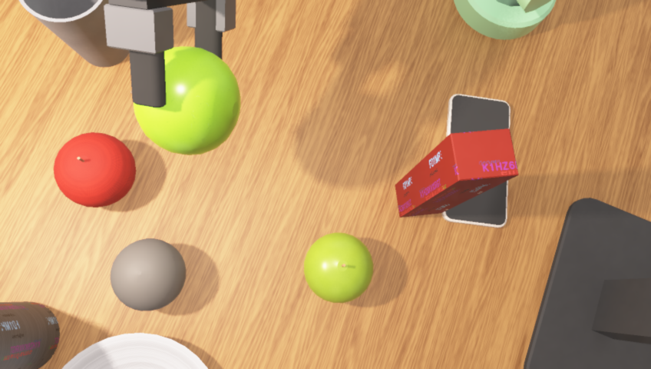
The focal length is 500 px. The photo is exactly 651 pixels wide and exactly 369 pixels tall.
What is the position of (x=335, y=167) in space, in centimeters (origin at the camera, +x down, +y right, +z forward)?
(-1.8, 1.1, 53.8)

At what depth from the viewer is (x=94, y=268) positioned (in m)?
0.493

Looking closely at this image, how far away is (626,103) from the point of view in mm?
588

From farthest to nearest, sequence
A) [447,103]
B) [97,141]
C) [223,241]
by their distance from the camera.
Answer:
[447,103]
[223,241]
[97,141]

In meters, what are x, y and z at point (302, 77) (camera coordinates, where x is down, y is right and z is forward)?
(-0.120, -0.025, 0.557)

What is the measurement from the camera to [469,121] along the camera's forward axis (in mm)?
555

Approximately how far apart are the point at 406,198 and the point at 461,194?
0.084 meters

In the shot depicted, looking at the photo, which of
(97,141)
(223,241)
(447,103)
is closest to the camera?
(97,141)

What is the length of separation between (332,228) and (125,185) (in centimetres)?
20.8

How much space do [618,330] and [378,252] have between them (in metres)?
0.240

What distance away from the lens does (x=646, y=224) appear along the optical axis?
1.794ft

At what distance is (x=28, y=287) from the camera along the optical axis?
0.483m

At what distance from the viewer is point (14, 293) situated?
0.481 meters

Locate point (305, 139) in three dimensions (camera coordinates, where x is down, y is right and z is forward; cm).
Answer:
(-4.9, -2.1, 54.2)

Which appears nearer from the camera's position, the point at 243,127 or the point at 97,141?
the point at 97,141

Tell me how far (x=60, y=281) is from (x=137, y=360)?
4.34 inches

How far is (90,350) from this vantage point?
1.502 feet

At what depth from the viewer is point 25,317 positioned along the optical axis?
1.384 feet

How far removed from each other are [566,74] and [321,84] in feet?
0.961

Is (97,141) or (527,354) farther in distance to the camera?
(527,354)

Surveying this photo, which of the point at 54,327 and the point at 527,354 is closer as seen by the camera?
the point at 54,327

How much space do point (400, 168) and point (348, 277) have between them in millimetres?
149

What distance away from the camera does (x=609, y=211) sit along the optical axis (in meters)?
0.546
